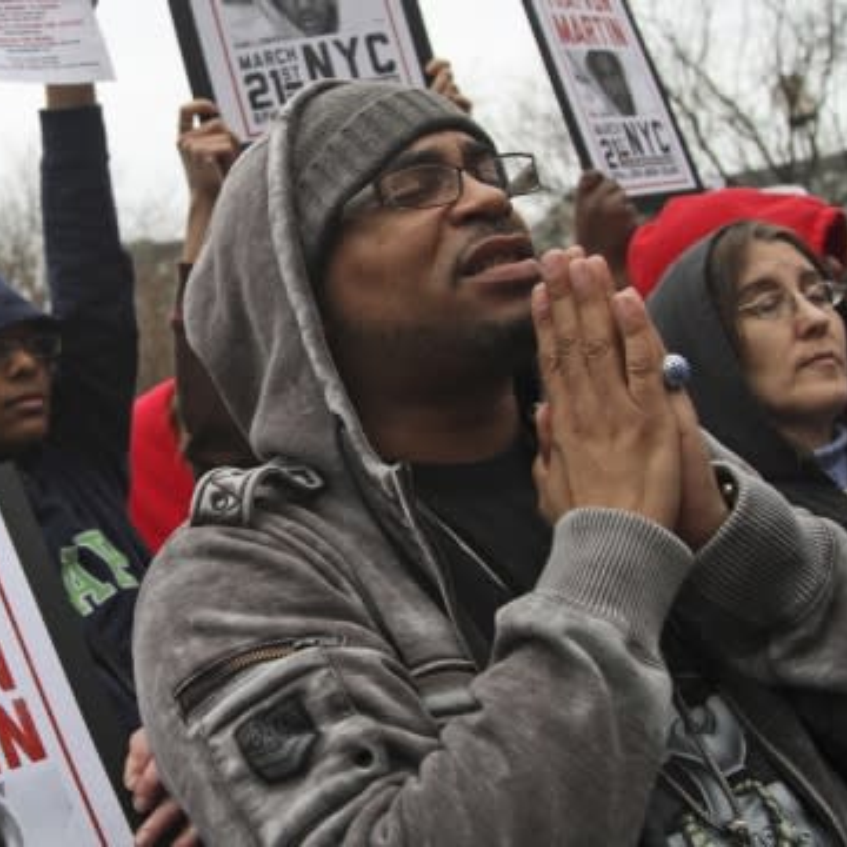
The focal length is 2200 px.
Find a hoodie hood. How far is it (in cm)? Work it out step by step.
Position in the image: (283, 264)
Edges: (255, 452), (339, 81)
Span in the image = sqrt((339 - 255)^2 + (452 - 81)^2) = 380 px
Real span: about 27.6 cm
Distance from the camera = focal length * real span / span in the image = 2200 * 27.6 / 380 = 159.8 cm
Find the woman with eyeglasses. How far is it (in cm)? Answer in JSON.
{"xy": [787, 377], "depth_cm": 200.4}
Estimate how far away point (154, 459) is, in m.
2.451
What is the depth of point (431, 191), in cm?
157.6
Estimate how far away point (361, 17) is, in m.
2.423
